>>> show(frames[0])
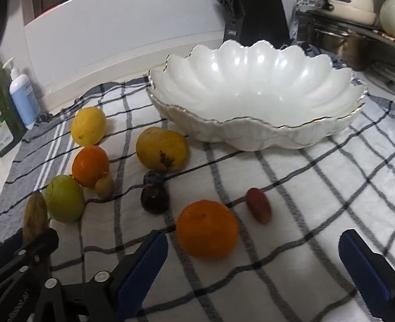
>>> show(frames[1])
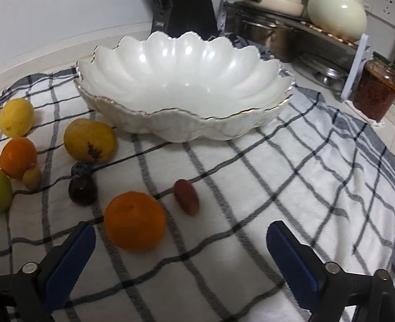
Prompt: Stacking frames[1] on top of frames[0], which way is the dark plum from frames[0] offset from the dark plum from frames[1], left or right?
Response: right

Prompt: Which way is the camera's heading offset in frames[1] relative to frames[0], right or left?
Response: right

